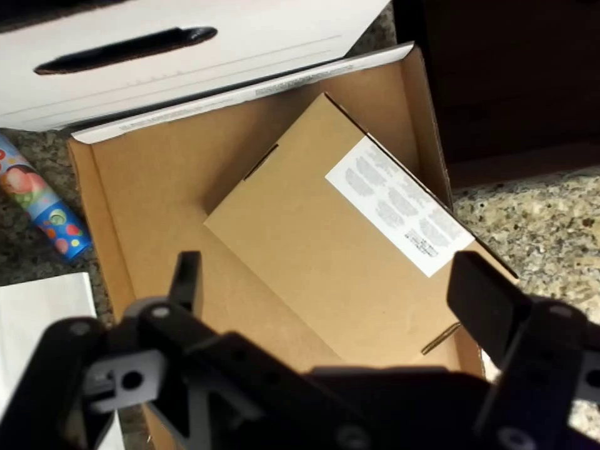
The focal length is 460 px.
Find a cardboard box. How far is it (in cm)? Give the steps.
Pixel: (330, 222)
Edges: (263, 157), (447, 335)
Size in pixels = √((447 - 263)² + (335 - 157)²) = 256 px
Real size ≈ 22.7 cm
Distance = focal length · real size / size in pixels = 460 · 22.7 / 256 = 40.8 cm
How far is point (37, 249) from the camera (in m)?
0.478
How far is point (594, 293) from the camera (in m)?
0.457
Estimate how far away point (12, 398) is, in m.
0.086
